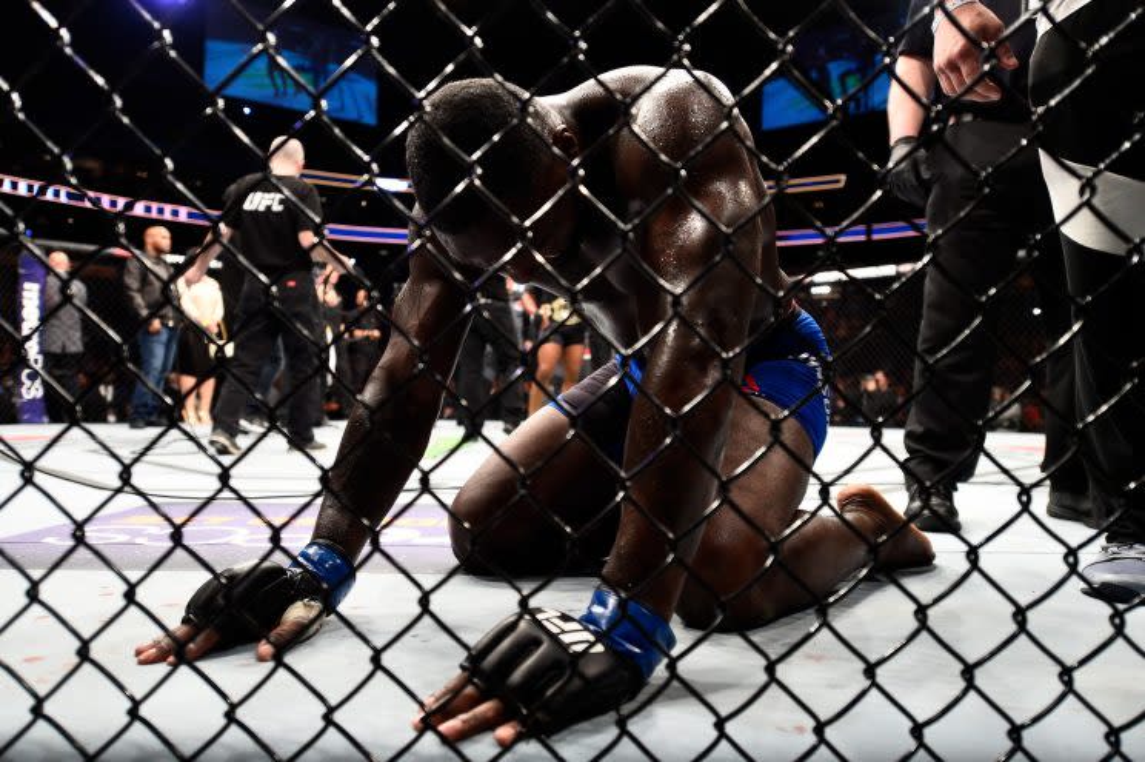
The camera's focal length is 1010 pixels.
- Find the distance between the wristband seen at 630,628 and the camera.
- roughly 99.2 cm
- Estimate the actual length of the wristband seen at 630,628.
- roughly 9.0 cm
